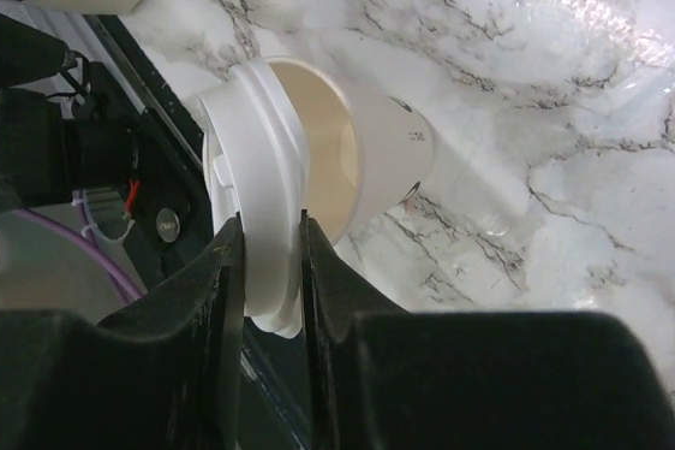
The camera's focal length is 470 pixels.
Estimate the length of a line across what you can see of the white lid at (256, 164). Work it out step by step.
Real size: about 8.4 cm
Edges: (252, 60), (263, 329)
Size in the image = sqrt((263 - 252)^2 + (329 - 60)^2) = 269 px
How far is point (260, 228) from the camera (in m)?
0.130
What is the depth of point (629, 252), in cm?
22.0
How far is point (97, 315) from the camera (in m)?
0.497
